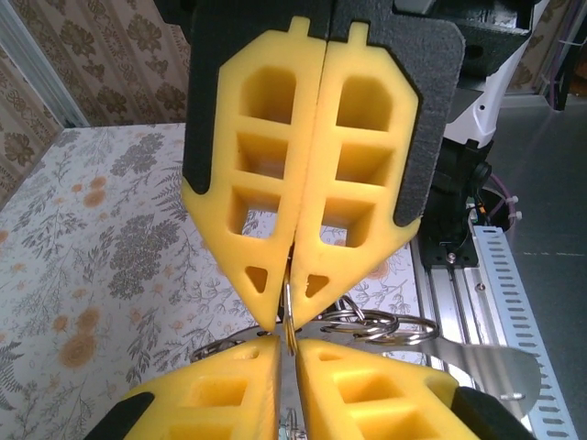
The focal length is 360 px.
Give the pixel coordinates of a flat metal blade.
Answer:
[491, 362]

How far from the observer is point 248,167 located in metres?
0.084

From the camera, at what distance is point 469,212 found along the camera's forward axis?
49.8 centimetres

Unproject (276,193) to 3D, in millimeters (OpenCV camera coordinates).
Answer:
(-4, -6, 75)

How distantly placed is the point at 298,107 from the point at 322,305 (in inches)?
1.70

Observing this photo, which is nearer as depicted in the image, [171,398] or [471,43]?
[171,398]

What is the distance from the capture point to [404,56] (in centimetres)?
6.9

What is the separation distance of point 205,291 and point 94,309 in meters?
0.157

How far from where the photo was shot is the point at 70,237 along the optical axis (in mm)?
578

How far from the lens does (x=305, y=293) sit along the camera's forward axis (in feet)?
0.268

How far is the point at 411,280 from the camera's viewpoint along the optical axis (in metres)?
0.468

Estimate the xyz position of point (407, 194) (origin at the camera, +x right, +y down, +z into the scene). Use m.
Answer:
(0.023, -0.005, 0.074)

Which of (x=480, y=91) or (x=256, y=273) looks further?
(x=480, y=91)

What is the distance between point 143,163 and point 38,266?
0.248 metres

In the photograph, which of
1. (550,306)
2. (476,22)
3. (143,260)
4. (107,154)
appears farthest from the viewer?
(107,154)

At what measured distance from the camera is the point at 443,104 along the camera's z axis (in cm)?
7.1

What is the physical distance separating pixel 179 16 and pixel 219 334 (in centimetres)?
40.9

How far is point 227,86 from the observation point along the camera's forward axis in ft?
0.237
